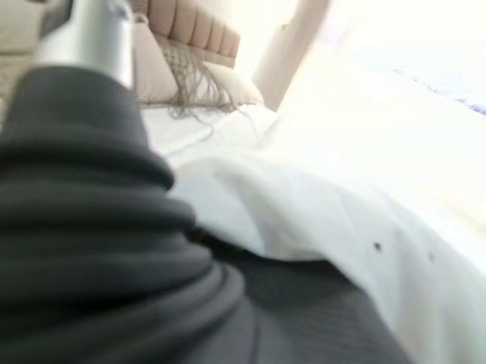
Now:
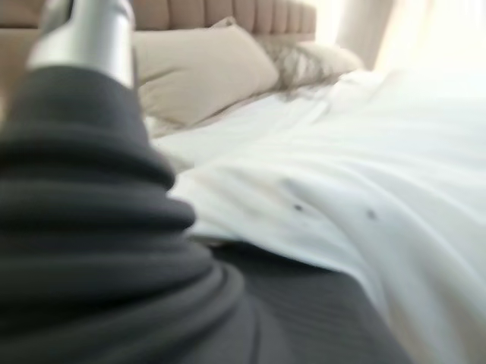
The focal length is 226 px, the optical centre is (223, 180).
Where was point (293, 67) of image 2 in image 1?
[194, 85]
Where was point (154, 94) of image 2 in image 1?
[13, 70]
